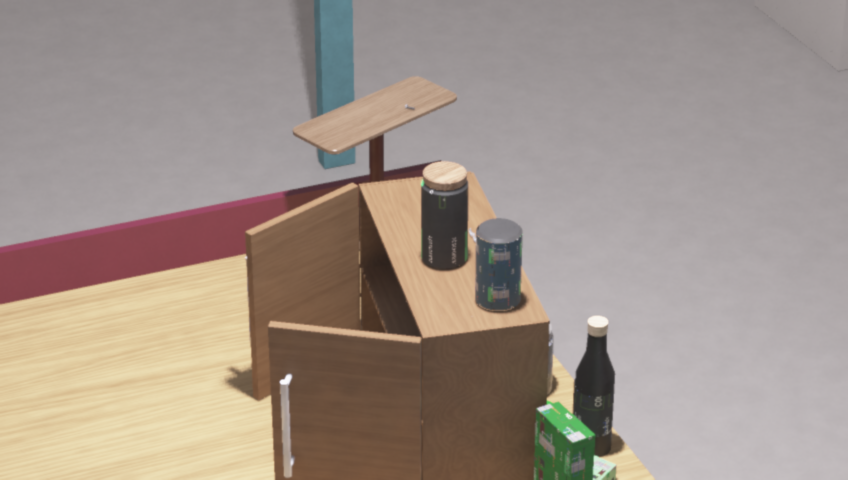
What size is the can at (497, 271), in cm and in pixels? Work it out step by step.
Actual size ≈ 13.4 cm
Endpoints: (497, 311), (499, 218)
Apparent size = √((499 − 497)² + (311 − 218)²) = 93 px
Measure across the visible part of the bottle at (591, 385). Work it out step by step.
Actual size ≈ 5.9 cm
Endpoints: (575, 385), (614, 387)
Apparent size = √((614 − 575)² + (387 − 385)²) = 39 px
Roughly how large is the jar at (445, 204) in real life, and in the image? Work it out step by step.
Actual size ≈ 15.9 cm
Endpoints: (445, 162), (445, 269)
Apparent size = 269 − 162 = 107 px
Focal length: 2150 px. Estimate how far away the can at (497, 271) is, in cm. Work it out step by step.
Depth = focal length × actual size / apparent size = 2150 × 13.4 / 93 = 309.8 cm
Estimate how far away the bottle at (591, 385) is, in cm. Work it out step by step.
Depth = focal length × actual size / apparent size = 2150 × 5.9 / 39 = 325.3 cm
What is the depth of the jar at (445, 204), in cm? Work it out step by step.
Depth = focal length × actual size / apparent size = 2150 × 15.9 / 107 = 319.5 cm
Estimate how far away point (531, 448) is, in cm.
316.7
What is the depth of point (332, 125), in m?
3.658
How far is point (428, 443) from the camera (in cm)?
311.8
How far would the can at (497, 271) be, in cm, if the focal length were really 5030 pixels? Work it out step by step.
Depth = focal length × actual size / apparent size = 5030 × 13.4 / 93 = 724.8 cm
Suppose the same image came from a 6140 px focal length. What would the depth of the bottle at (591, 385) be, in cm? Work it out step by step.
Depth = focal length × actual size / apparent size = 6140 × 5.9 / 39 = 928.9 cm
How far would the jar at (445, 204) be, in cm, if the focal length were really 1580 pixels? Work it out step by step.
Depth = focal length × actual size / apparent size = 1580 × 15.9 / 107 = 234.8 cm
